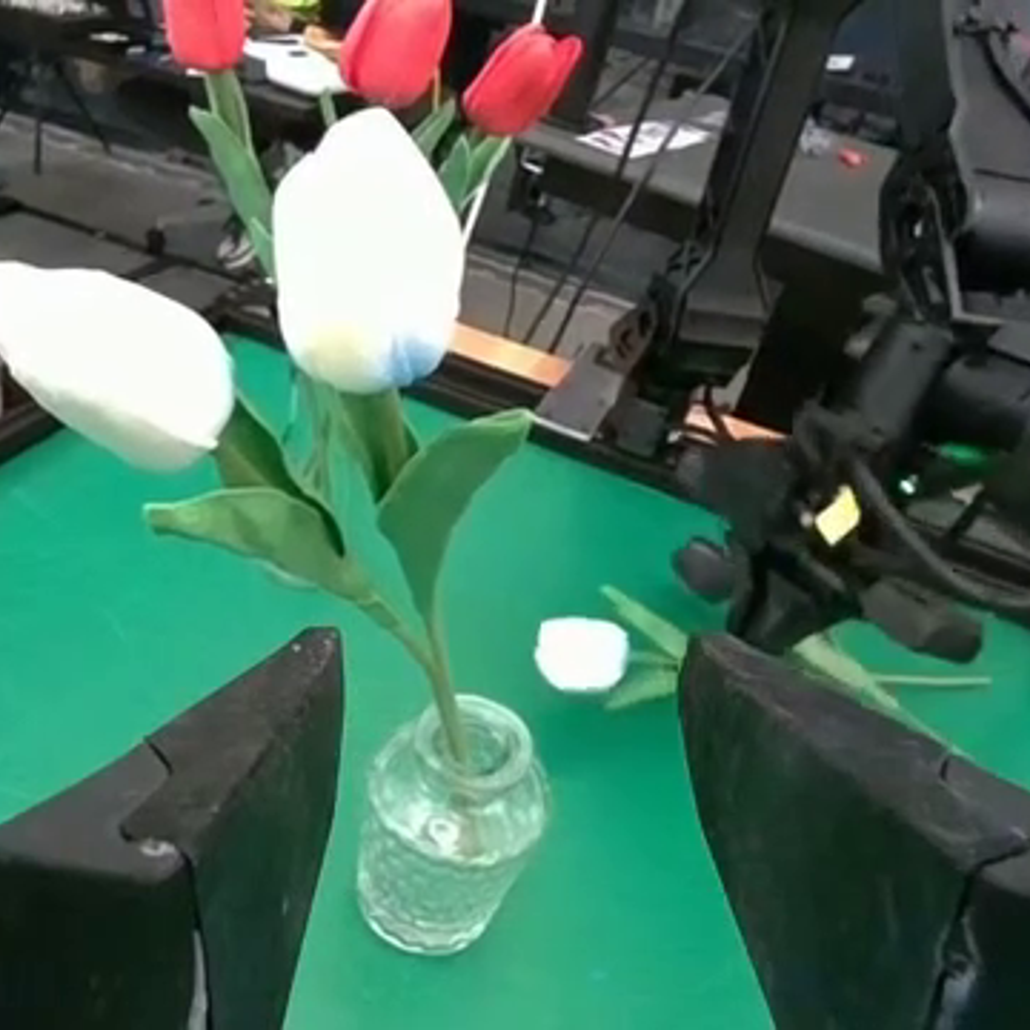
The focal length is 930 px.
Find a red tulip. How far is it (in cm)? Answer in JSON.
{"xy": [513, 90], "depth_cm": 34.7}
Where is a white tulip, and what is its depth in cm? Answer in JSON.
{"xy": [361, 218], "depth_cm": 15.0}
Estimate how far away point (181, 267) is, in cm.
291.3
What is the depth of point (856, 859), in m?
0.069
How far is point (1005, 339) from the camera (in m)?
0.392
